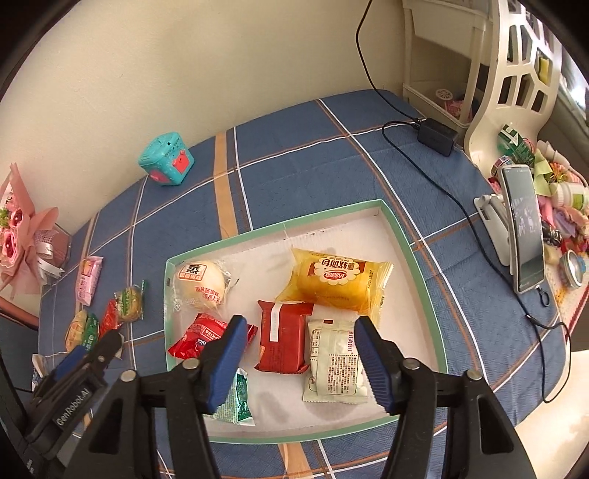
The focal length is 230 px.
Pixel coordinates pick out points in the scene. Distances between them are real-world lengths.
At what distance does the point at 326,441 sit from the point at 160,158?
1.548 feet

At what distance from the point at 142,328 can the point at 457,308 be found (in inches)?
16.58

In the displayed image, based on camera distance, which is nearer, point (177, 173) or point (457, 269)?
point (457, 269)

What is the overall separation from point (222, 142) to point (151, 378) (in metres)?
0.454

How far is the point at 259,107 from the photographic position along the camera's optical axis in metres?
0.422

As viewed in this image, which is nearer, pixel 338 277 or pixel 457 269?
pixel 338 277

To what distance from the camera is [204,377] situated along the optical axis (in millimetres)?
68

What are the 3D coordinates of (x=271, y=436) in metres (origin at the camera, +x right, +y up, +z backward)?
(-0.028, -0.184, -0.182)

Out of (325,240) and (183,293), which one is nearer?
(183,293)

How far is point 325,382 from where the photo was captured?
0.192 m

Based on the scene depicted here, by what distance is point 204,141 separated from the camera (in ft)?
1.399

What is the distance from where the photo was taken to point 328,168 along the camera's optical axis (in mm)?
317

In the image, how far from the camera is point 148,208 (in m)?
0.368

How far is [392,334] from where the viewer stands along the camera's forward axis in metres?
0.213

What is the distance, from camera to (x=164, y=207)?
0.354 meters

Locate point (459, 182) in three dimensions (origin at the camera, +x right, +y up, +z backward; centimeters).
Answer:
(25.2, 12.0, -27.3)

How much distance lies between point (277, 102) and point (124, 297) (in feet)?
1.616
